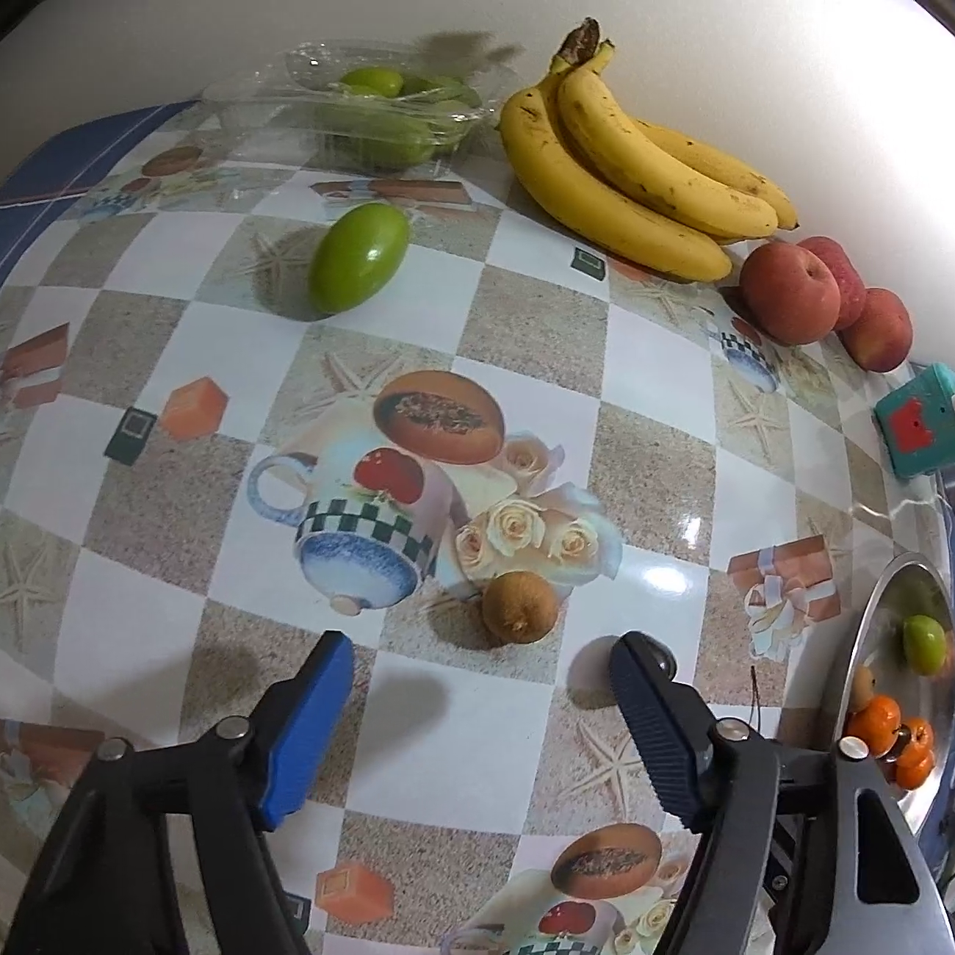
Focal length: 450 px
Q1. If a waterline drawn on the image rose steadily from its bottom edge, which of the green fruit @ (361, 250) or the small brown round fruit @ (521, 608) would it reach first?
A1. the small brown round fruit

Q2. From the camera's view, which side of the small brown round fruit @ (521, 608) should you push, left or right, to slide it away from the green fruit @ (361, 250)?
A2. left

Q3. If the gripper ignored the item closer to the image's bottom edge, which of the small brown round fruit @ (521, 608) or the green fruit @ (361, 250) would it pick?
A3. the green fruit

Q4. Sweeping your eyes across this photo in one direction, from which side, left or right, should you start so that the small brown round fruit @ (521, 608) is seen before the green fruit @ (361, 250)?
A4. right

